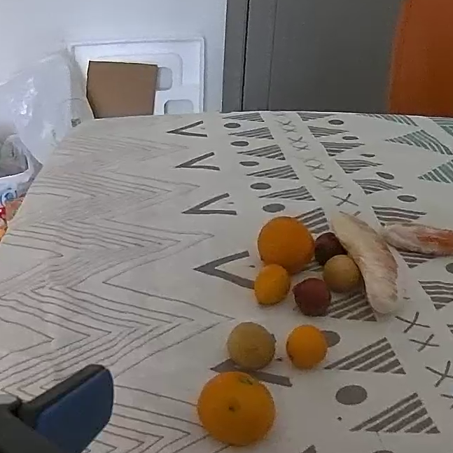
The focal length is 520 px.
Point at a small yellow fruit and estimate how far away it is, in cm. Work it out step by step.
Position in the image: (251, 345)
Edges: (229, 335), (272, 357)
Apparent size = √((272 − 229)² + (357 − 335)²) = 48 px
Physical size ≈ 2.8 cm
Depth = focal length × physical size ÷ apparent size = 520 × 2.8 ÷ 48 = 30.3 cm
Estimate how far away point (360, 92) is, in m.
1.857
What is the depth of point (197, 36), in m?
1.654
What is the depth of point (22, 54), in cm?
154.3
